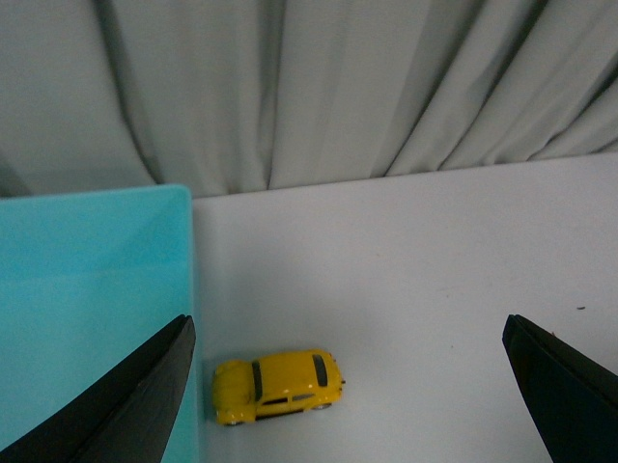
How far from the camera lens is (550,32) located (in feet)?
1.151

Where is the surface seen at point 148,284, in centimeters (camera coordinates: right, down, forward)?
(-15.3, 4.5, 36.7)

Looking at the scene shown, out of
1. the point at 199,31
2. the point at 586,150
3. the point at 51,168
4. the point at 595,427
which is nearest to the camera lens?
the point at 595,427

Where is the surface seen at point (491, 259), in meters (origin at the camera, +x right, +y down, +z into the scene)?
(0.209, 0.026, 0.439)

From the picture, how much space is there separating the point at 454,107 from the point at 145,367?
421mm

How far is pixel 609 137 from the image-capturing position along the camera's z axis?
534mm

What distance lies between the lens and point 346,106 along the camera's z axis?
14.62 inches

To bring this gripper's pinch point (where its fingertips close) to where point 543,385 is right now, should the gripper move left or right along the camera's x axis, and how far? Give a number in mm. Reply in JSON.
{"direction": "right", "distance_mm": 43}

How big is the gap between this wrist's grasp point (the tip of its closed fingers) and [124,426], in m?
0.055

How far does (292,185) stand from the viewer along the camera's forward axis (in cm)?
46.8

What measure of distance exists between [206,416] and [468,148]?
0.421 meters

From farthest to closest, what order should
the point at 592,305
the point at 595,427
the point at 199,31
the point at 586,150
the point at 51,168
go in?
the point at 586,150 > the point at 592,305 > the point at 51,168 > the point at 199,31 > the point at 595,427

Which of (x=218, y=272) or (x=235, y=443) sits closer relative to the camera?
(x=235, y=443)

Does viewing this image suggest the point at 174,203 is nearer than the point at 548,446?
No

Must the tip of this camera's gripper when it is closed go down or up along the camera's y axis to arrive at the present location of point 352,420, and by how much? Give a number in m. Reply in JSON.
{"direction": "down", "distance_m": 0.131}

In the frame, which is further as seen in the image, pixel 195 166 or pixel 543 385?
pixel 195 166

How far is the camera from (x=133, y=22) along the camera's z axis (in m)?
0.267

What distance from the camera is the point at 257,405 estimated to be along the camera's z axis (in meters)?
0.288

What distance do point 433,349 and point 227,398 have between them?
0.641 feet

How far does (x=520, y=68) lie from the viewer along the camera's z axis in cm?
38.2

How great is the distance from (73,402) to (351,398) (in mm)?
293

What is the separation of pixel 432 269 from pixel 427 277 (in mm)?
13

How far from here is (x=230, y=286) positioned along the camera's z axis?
15.03 inches

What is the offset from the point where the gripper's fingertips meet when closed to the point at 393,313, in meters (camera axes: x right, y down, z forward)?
(0.076, 0.055, 0.283)

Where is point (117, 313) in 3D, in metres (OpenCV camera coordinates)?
(-0.174, 0.069, 0.348)

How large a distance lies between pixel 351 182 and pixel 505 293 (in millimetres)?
217

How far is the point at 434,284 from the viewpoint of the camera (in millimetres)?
411
